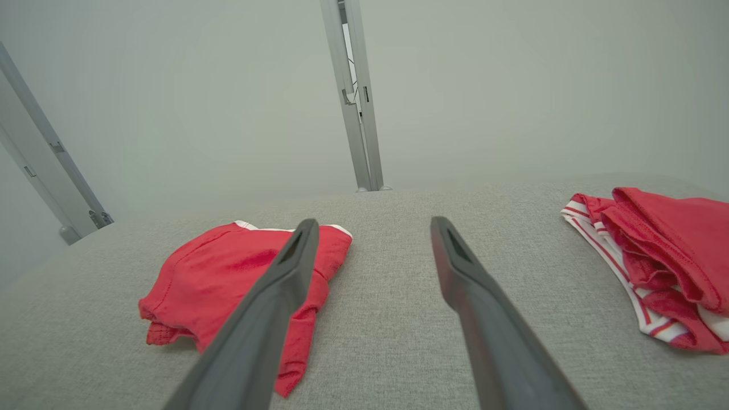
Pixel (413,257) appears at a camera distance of 29.6cm.
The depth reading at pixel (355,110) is 69.1cm.
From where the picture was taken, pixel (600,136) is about 62.5cm away.
